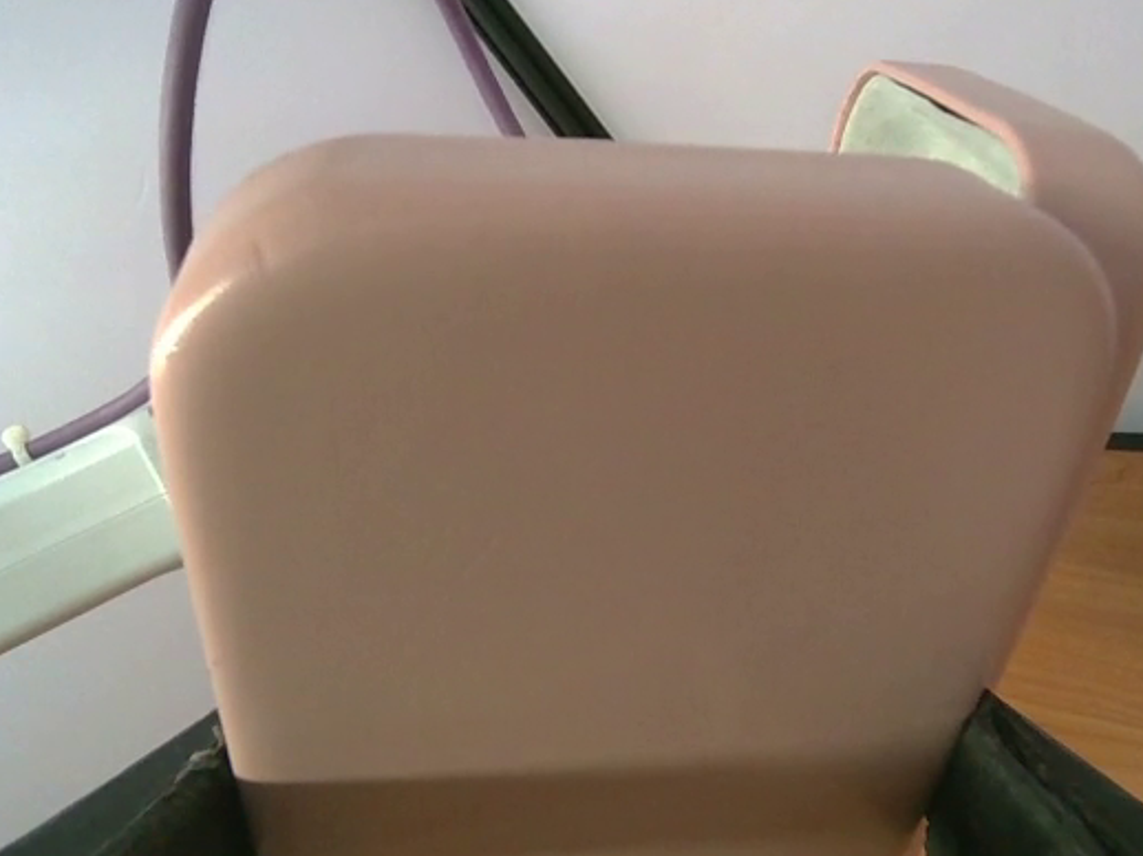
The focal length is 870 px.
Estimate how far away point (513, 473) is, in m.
0.063
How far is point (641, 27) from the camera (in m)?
0.619
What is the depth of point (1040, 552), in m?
0.076
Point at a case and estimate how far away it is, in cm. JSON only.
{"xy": [641, 521], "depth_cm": 6.7}
